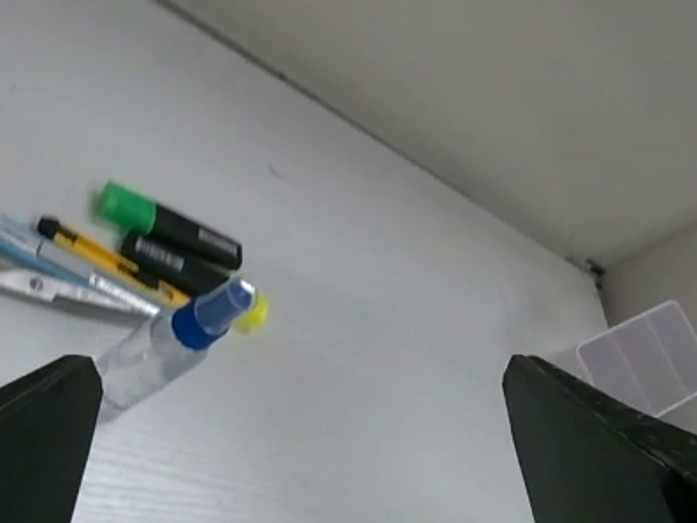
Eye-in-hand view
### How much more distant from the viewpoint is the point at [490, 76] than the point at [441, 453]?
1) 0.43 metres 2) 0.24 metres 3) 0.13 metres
3

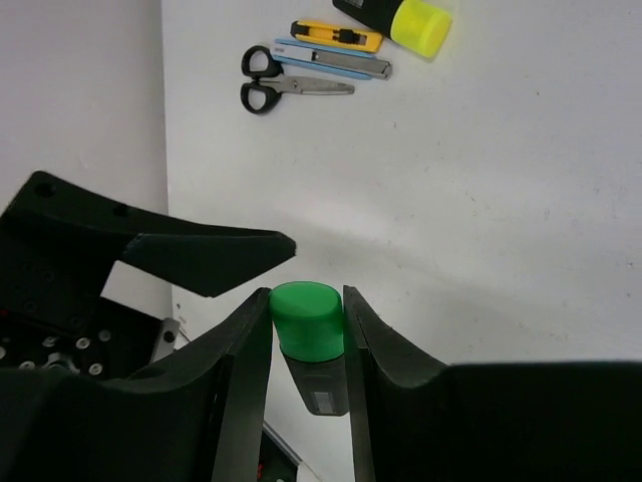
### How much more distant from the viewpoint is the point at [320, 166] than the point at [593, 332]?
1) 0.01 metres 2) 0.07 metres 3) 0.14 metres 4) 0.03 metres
3

